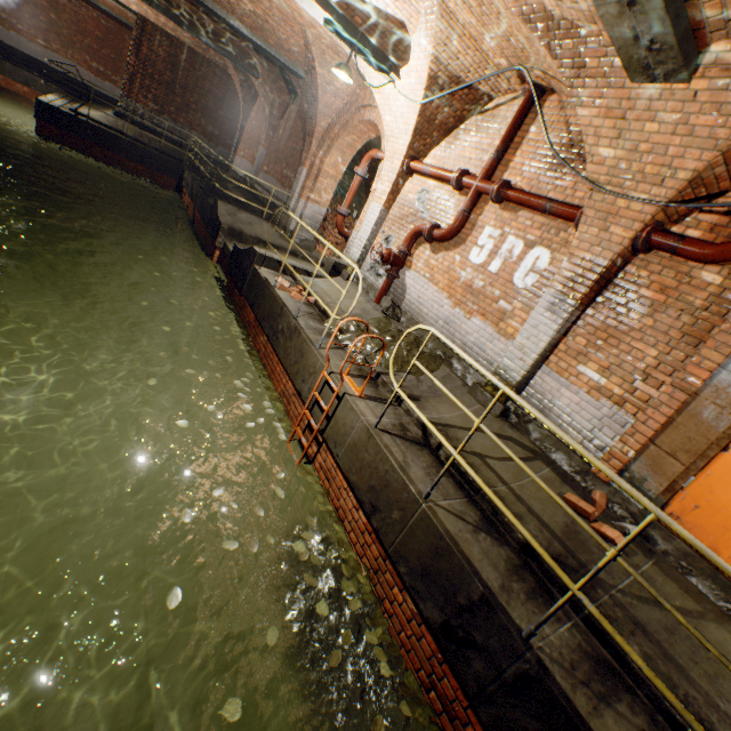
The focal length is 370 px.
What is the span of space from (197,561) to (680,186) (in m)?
8.71

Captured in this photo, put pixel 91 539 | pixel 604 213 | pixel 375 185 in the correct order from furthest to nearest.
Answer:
pixel 375 185, pixel 91 539, pixel 604 213

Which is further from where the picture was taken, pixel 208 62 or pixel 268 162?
pixel 208 62

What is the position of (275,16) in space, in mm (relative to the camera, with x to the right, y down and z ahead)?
(-2037, -7928, 8305)

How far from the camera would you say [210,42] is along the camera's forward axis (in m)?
12.6

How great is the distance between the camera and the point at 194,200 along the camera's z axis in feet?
44.6

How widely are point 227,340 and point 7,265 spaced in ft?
35.7

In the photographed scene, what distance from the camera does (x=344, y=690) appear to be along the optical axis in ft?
12.7

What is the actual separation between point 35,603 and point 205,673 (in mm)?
2820

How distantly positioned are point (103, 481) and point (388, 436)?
6.80 meters

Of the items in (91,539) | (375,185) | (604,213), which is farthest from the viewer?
(375,185)

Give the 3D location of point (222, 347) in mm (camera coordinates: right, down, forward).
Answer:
(-3419, -422, 8719)

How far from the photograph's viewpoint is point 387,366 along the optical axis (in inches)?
224

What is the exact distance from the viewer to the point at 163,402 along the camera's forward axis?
980 centimetres

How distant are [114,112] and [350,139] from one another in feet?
47.9

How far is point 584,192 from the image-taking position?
4988mm

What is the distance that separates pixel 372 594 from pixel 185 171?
1831 centimetres

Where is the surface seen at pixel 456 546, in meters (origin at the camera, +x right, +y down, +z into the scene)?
(0.77, 1.53, 3.10)

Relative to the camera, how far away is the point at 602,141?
4238 millimetres

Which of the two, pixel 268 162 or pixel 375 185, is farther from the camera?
pixel 268 162

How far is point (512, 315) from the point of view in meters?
5.52

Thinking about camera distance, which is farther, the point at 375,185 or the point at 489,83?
the point at 375,185

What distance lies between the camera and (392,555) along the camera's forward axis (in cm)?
357
